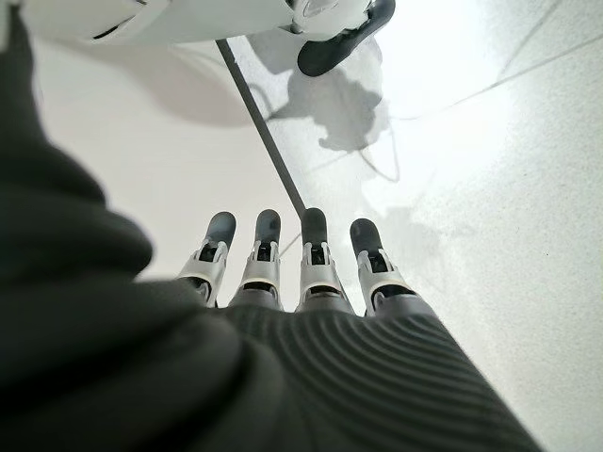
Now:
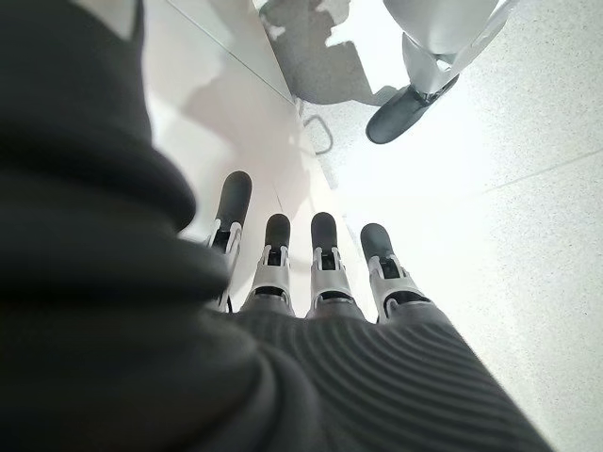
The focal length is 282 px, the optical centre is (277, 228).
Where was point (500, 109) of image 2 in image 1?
[426, 24]
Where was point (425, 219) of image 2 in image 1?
[354, 160]
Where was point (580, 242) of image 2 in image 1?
[529, 179]
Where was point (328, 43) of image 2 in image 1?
out of view
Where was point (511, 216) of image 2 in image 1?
[443, 151]
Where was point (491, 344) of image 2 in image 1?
[428, 293]
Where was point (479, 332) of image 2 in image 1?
[415, 281]
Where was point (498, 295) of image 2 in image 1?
[434, 241]
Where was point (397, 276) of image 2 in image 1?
on the gripper
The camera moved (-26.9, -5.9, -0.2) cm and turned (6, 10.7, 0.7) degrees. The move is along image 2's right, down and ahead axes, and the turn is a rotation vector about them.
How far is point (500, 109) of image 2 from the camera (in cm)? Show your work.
In image 1: (426, 24)
Lens distortion: small
With the camera's turn undone = (426, 24) rotated by (-6, -10.7, -0.7) degrees = (355, 77)
Parallax in x = 355 - 500 = -145 px
Pixels from centre = 355 - 277 = 78 px
Depth = (focal length × move right - pixels from centre × move ahead) / parallax = (282 × (-26.9) - 78 × (-0.2)) / (-145) = (-7585.8 - (-15.6)) / (-145) = -7570.2 / (-145) = 52.2 cm
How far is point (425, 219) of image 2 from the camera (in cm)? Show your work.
In image 1: (354, 160)
Lens distortion: small
With the camera's turn undone = (354, 160) rotated by (-6, -10.7, -0.7) degrees = (298, 192)
Parallax in x = 298 - 425 = -127 px
Pixels from centre = 298 - 277 = 21 px
Depth = (focal length × move right - pixels from centre × move ahead) / parallax = (282 × (-26.9) - 21 × (-0.2)) / (-127) = (-7585.8 - (-4.2)) / (-127) = -7581.6 / (-127) = 59.7 cm
